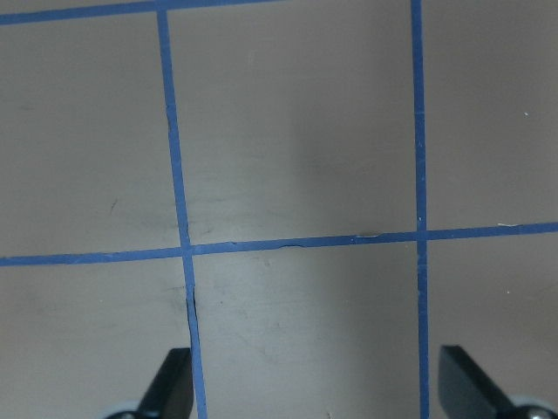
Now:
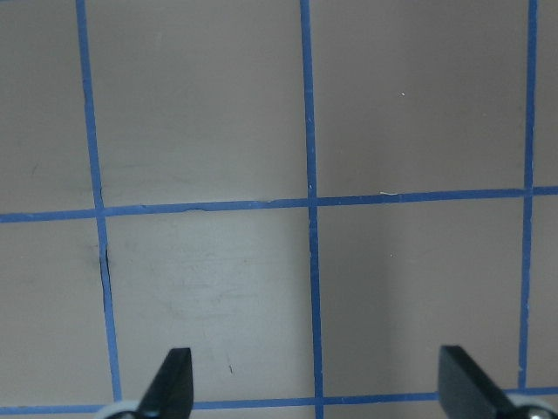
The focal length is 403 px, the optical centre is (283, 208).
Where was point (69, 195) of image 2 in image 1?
[152, 233]
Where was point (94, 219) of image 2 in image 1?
[180, 258]
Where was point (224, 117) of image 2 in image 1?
[324, 144]
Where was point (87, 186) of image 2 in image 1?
[172, 223]
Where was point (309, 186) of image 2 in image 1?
[419, 218]
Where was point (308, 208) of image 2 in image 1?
[416, 242]
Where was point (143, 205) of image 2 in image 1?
[234, 242]
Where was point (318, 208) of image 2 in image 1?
[428, 242]
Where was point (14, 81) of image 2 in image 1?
[90, 109]
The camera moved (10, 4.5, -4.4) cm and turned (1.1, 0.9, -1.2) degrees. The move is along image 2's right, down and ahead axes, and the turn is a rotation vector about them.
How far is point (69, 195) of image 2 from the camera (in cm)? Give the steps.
Same point in image 1: (152, 233)
Lens distortion: small
With the camera's turn undone = (152, 233) rotated by (-1.1, -0.9, 1.2) degrees = (144, 238)
Disparity in x = 144 - 69 = 75 px
Pixels from centre = 144 - 283 = -139 px
Depth = (focal length * move right - pixels from centre * move ahead) / disparity = (403 * 10 - (-139) * (-4.4)) / 75 = (4030 - 611.6) / 75 = 3418.4 / 75 = 45.6 cm
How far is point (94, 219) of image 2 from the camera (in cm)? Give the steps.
Same point in image 1: (180, 258)
Lens distortion: small
With the camera's turn undone = (180, 258) rotated by (-1.1, -0.9, 1.2) degrees = (172, 264)
Disparity in x = 172 - 94 = 78 px
Pixels from centre = 172 - 283 = -111 px
Depth = (focal length * move right - pixels from centre * move ahead) / disparity = (403 * 10 - (-111) * (-4.4)) / 78 = (4030 - 488.4) / 78 = 3541.6 / 78 = 45.4 cm
